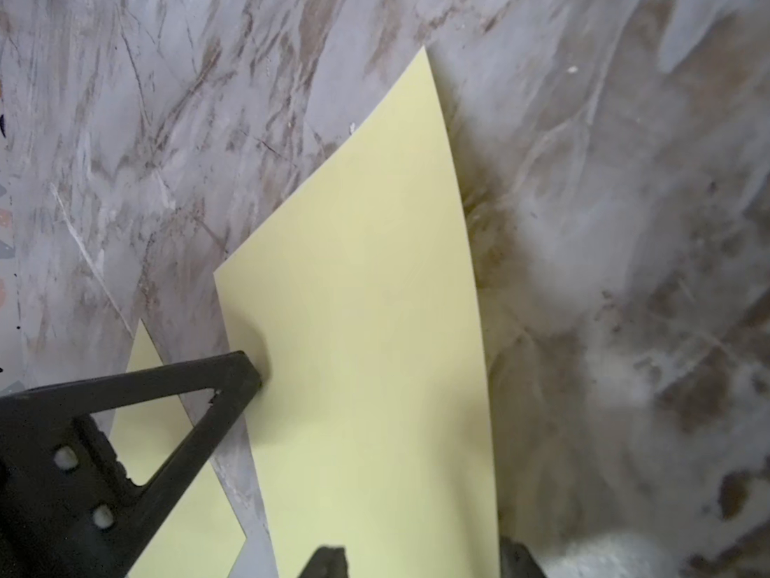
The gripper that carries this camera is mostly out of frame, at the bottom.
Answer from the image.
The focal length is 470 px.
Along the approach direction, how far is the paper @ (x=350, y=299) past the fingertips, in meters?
0.080 meters.
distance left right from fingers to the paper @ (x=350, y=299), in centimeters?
From here, 2.6 centimeters to the left.
